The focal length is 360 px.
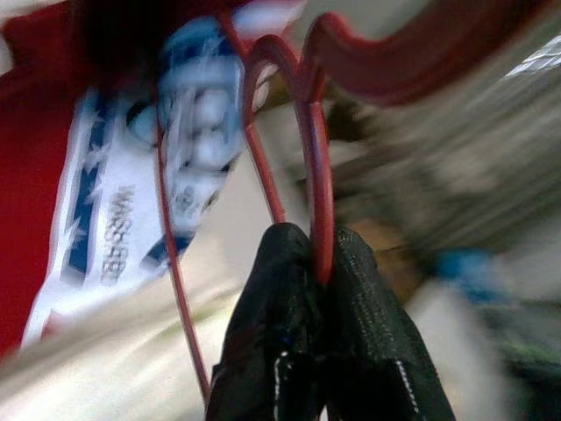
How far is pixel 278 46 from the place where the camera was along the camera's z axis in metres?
0.083

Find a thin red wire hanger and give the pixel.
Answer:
(321,157)

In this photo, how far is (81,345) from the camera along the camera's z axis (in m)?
0.244

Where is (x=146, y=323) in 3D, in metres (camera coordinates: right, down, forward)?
(-0.109, 0.094, 0.288)

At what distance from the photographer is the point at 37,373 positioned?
0.223 meters

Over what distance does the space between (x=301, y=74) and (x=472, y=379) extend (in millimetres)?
913

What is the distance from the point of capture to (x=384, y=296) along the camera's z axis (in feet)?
0.217

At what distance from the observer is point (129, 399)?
243 mm

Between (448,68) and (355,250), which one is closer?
(448,68)

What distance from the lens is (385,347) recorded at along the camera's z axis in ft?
0.187

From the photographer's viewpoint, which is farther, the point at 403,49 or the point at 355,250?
the point at 355,250

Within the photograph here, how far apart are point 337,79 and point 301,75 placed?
12mm

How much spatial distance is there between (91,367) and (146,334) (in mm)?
48

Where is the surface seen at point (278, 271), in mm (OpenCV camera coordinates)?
(0, 12, 68)

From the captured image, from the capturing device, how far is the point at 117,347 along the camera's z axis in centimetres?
25.8

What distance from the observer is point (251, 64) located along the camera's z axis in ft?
0.342

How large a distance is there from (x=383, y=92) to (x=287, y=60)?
30 mm
